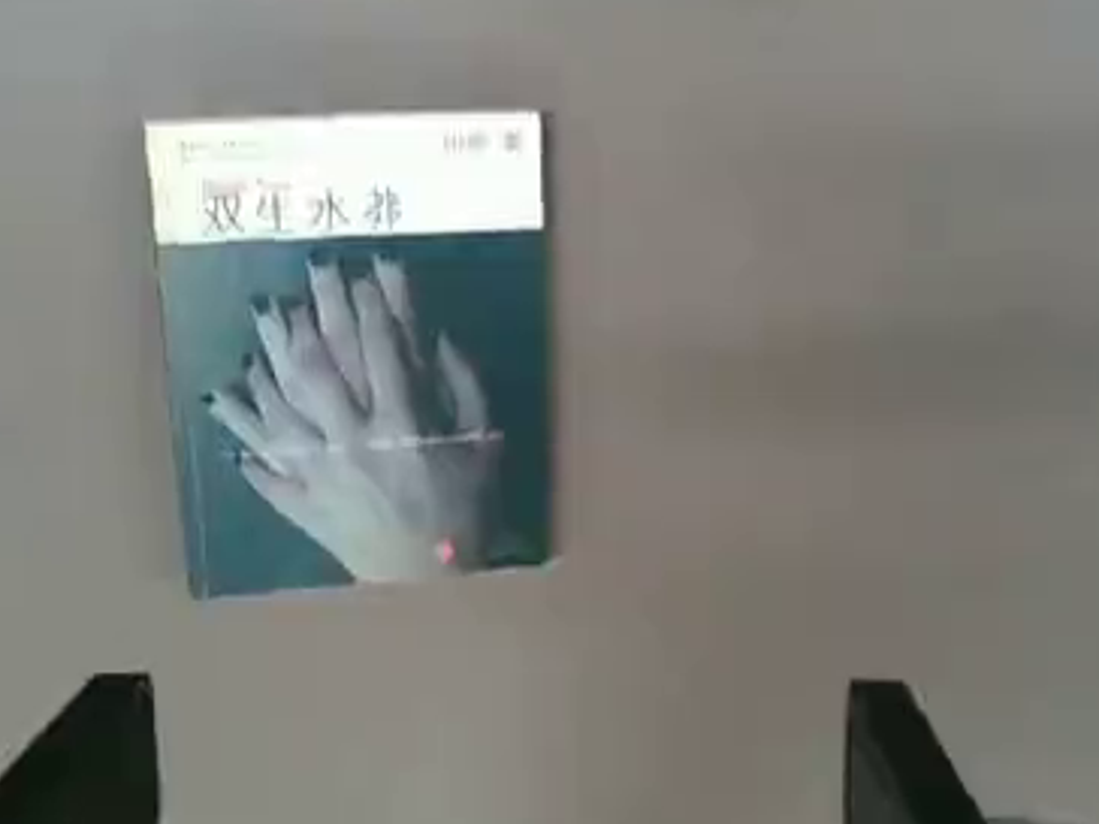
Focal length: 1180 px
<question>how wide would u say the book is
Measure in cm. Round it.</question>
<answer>roughly 16 cm</answer>
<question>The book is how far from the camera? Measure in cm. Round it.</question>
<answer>roughly 51 cm</answer>
